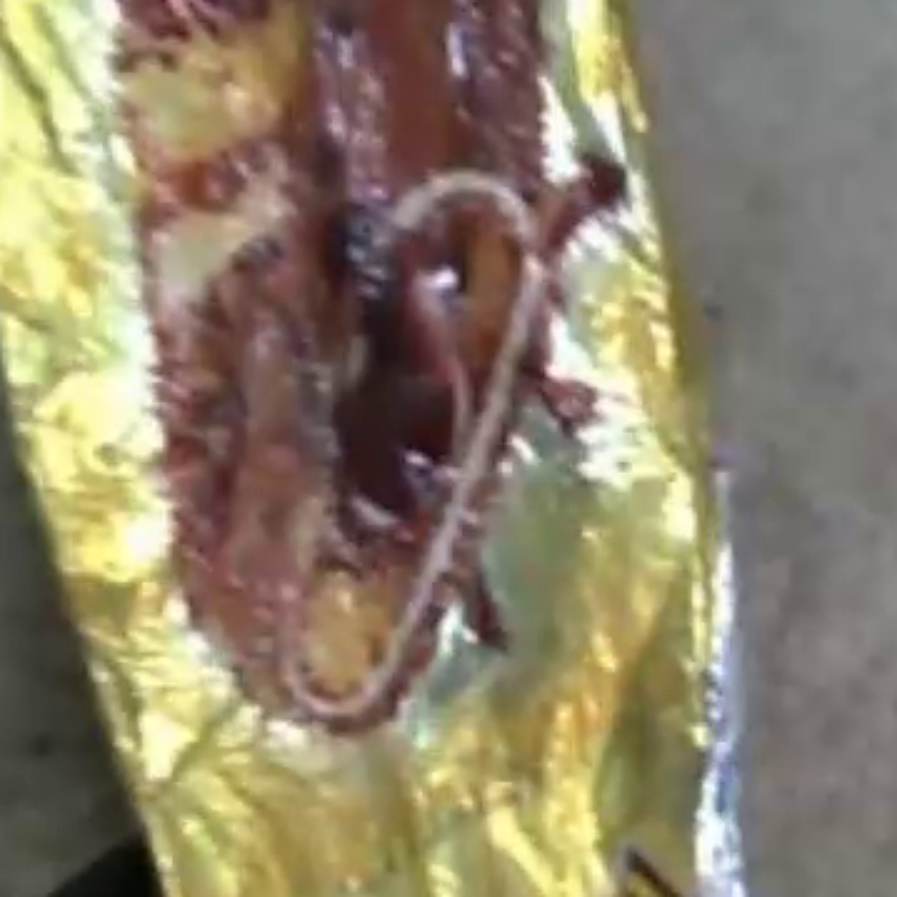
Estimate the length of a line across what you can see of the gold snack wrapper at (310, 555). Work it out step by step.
Actual size ≈ 6.3 cm
Opposite edges: (73, 614), (706, 459)
Size in the image = √((706 − 73)² + (614 − 459)²) = 652 px
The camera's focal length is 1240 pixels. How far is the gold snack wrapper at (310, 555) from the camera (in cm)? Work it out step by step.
Depth = focal length × actual size / size in the image = 1240 × 6.3 / 652 = 12.0 cm
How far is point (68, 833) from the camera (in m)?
0.12
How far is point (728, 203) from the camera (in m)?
0.15
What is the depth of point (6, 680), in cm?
11.8
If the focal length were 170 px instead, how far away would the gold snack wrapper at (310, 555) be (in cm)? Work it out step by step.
Depth = focal length × actual size / size in the image = 170 × 6.3 / 652 = 1.6 cm
